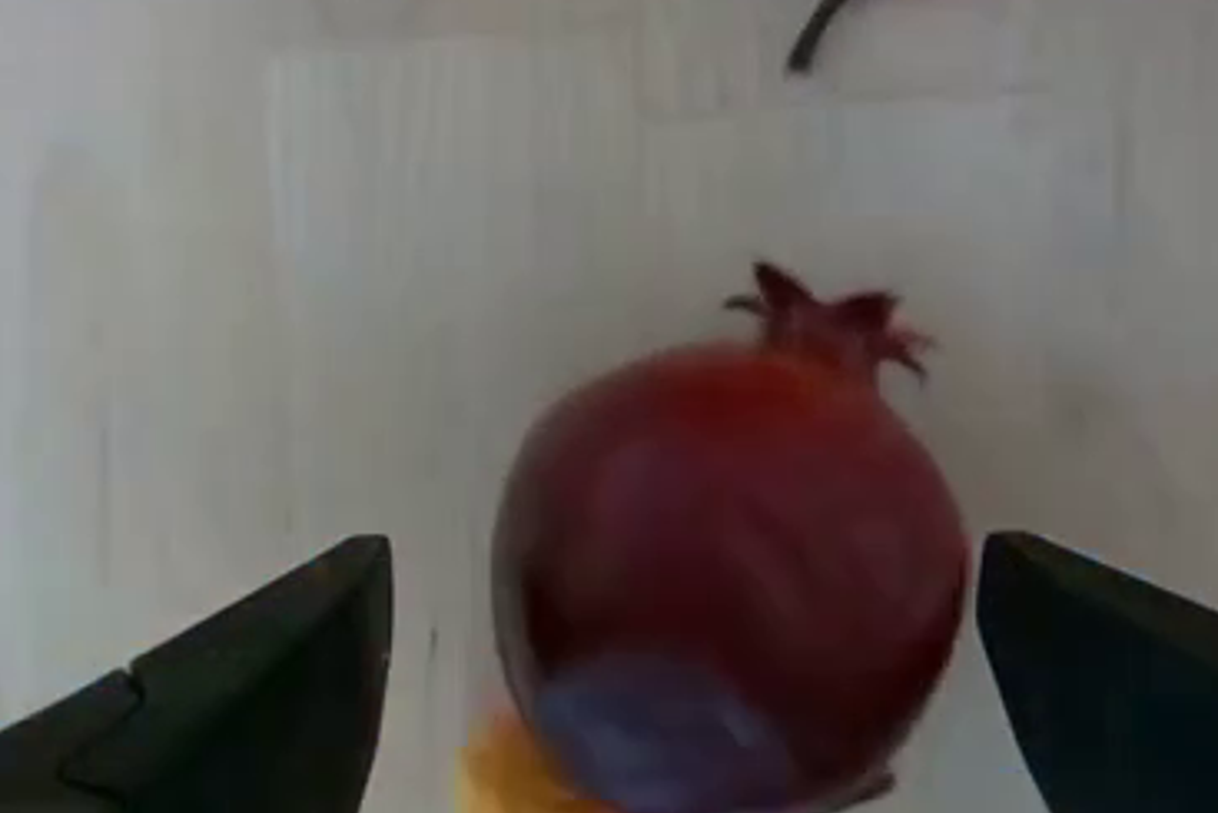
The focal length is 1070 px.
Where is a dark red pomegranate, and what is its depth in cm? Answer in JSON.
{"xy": [731, 552], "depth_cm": 8.8}
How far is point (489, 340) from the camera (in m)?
0.13
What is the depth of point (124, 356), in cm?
13.9
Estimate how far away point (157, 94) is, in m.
0.13
